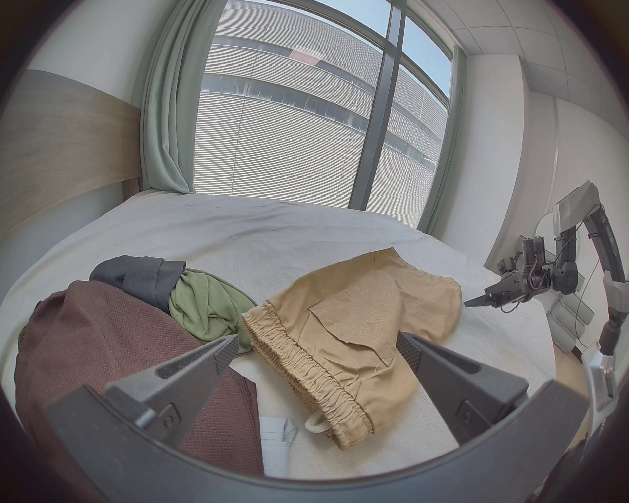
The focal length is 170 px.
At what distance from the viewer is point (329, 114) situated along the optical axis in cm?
107.4

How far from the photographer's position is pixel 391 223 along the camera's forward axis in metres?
1.167

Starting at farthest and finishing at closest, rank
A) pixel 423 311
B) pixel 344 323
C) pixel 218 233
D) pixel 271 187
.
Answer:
pixel 271 187 > pixel 218 233 > pixel 423 311 > pixel 344 323

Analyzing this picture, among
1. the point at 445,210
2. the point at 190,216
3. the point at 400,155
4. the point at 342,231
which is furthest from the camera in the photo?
the point at 445,210

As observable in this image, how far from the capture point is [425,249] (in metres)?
0.751

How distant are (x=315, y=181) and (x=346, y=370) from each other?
1316mm

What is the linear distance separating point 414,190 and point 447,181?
471 millimetres

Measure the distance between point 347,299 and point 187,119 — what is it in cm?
112.7

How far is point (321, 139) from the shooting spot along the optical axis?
3.732 ft

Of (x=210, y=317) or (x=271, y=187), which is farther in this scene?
(x=271, y=187)

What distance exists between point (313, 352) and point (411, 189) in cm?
196.3

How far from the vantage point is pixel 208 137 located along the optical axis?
795 millimetres

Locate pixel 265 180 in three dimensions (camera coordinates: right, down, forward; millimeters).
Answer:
(-335, -496, 1097)

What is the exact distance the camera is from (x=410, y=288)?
36.1 cm

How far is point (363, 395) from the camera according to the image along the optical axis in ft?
0.360

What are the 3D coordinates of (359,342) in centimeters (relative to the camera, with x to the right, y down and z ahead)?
(4.9, 9.8, 16.7)

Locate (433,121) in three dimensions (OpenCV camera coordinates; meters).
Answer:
(1.340, -1.464, 1.348)

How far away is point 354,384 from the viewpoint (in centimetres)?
12.0

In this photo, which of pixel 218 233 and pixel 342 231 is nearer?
pixel 218 233

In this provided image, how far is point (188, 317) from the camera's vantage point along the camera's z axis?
0.156 meters

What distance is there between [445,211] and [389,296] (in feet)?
6.874

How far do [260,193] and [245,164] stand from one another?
22.2 cm

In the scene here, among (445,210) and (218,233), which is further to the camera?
(445,210)
